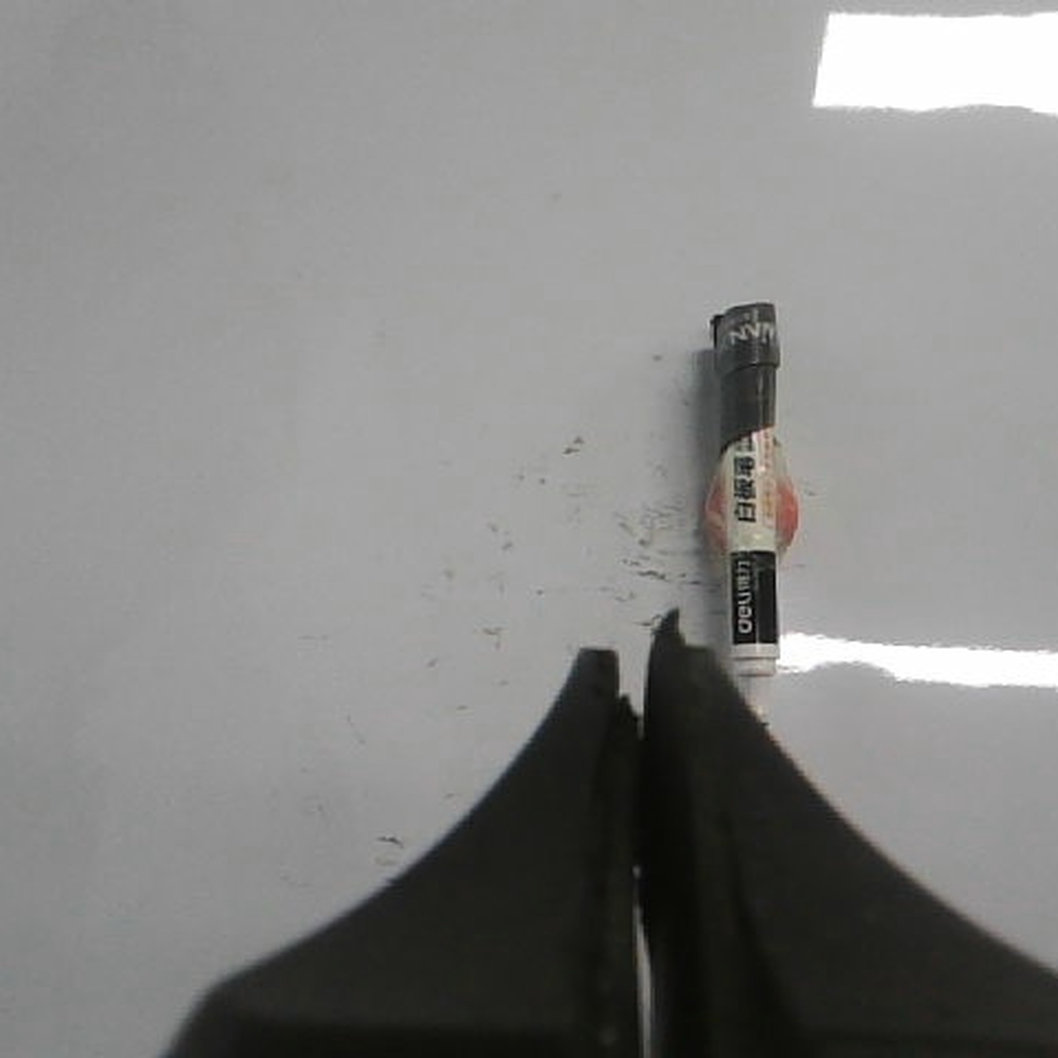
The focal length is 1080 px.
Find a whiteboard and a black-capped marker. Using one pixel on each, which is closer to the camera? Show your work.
Whiteboard: pixel (276, 331), depth ≈ 37.2 cm
Black-capped marker: pixel (750, 508), depth ≈ 32.9 cm
Comparison: 32.9 < 37.2
Closer to the camera: black-capped marker
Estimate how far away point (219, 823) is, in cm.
33.4
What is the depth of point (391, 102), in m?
0.39
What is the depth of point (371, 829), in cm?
33.3
